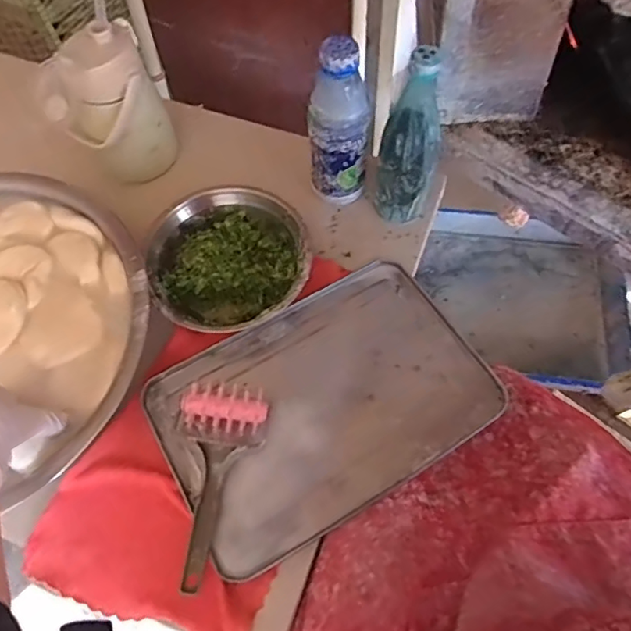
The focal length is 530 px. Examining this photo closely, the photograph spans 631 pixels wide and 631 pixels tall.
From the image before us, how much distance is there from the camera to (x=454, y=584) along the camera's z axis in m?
0.49

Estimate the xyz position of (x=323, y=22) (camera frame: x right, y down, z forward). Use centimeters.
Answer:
(1.8, -64.9, 116.4)

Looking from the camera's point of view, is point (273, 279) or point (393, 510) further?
point (273, 279)

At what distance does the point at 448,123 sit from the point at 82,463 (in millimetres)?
571

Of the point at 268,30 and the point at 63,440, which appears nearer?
the point at 63,440

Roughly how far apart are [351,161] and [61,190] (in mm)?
337

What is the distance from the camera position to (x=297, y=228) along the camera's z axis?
620 millimetres

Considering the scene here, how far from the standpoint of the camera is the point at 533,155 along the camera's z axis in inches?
24.64

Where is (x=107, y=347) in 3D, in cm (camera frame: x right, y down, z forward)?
(-20.4, 3.1, 51.5)

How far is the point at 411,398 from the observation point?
57.7 cm

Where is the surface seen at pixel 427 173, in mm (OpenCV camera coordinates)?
(131, -166, 615)

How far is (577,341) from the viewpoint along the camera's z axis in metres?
0.93

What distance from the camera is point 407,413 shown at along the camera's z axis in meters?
0.57

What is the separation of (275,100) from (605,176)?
102.5 centimetres

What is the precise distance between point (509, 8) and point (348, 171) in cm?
23.8

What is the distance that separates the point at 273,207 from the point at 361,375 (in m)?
0.22

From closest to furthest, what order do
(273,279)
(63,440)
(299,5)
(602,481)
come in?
1. (63,440)
2. (602,481)
3. (273,279)
4. (299,5)

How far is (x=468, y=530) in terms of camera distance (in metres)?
0.54

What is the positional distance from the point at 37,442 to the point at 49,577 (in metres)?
0.15

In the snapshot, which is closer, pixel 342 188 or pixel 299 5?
pixel 342 188

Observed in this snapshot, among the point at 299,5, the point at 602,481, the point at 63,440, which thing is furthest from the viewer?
the point at 299,5

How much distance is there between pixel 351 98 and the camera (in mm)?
560

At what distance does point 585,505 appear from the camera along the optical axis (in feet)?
1.68
